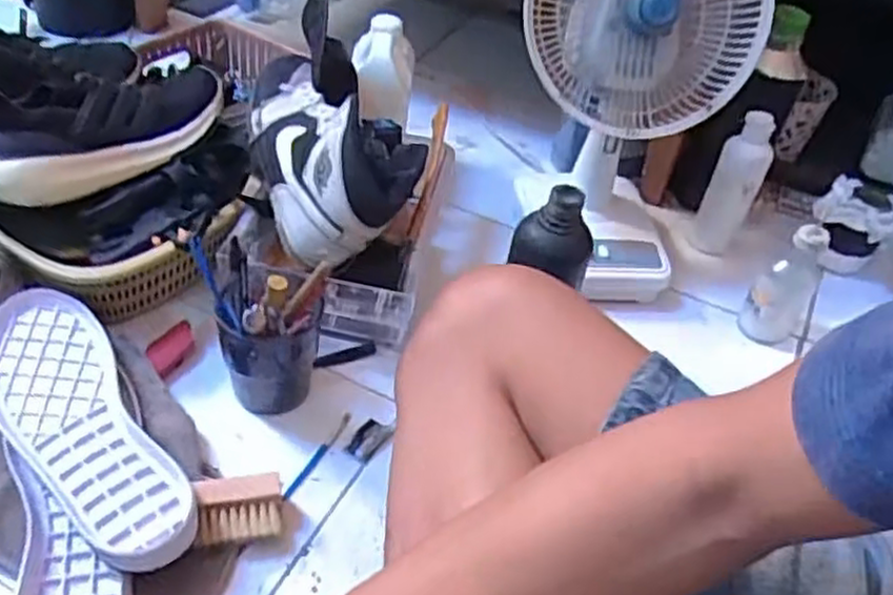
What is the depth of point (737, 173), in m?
0.821
